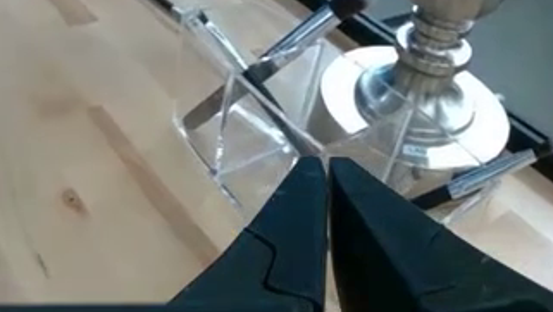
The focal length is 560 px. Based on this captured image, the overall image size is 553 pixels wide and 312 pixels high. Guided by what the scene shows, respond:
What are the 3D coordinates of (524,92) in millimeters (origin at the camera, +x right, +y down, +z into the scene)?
(947, -245, 2103)

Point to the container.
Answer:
(250, 121)

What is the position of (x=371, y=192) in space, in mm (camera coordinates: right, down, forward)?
(15, 5, 88)

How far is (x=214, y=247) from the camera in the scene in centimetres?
30.1

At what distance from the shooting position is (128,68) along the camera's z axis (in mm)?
398

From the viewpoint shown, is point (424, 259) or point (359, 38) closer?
point (424, 259)

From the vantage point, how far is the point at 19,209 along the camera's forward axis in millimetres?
295

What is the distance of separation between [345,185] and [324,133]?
0.877 ft

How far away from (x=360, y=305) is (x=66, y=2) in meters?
0.433

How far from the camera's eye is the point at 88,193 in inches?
12.23

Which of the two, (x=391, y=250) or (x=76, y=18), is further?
(x=76, y=18)

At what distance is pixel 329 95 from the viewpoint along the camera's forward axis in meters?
0.361

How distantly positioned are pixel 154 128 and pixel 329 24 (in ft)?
0.432

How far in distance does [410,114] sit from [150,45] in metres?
0.206

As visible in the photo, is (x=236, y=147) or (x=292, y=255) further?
(x=236, y=147)

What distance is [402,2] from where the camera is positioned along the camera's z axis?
7.994ft

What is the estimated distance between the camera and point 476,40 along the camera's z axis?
2349 mm

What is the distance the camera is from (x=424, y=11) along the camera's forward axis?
1.016 ft
